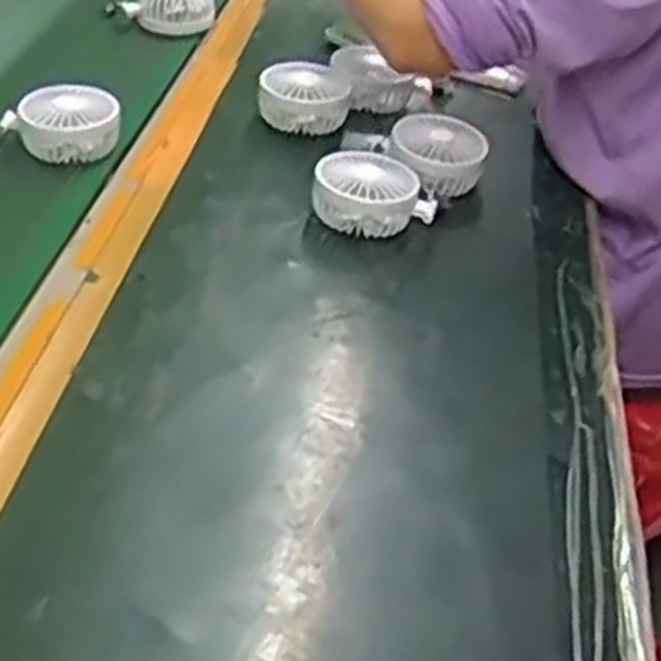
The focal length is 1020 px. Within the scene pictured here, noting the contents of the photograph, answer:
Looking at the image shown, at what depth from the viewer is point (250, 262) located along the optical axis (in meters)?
0.80

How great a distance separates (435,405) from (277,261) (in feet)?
0.60

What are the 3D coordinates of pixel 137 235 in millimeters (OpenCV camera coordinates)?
(-154, -76, 811)

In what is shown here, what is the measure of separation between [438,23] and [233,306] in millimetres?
284

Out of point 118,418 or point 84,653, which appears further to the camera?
point 118,418

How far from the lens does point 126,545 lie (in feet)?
1.90

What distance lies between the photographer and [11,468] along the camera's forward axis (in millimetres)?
607

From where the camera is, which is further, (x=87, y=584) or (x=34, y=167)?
(x=34, y=167)

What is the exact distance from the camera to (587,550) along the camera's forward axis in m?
0.62

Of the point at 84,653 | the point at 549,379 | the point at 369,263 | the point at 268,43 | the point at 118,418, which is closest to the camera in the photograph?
the point at 84,653

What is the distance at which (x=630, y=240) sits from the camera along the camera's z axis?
37.41 inches

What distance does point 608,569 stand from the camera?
0.61 meters

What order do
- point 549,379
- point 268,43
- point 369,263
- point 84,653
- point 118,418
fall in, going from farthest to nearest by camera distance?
1. point 268,43
2. point 369,263
3. point 549,379
4. point 118,418
5. point 84,653

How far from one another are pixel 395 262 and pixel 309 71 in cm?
23.0

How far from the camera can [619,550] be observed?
0.63m

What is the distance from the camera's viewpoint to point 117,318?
72.1 centimetres

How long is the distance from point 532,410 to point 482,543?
0.13 m

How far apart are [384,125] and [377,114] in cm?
1.3

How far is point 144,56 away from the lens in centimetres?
111.5

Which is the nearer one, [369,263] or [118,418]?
[118,418]

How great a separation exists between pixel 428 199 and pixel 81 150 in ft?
1.01

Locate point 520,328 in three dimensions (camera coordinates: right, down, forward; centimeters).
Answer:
(14.5, -0.2, 78.1)

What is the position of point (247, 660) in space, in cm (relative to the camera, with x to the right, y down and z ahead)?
(-4.3, 17.2, 53.8)
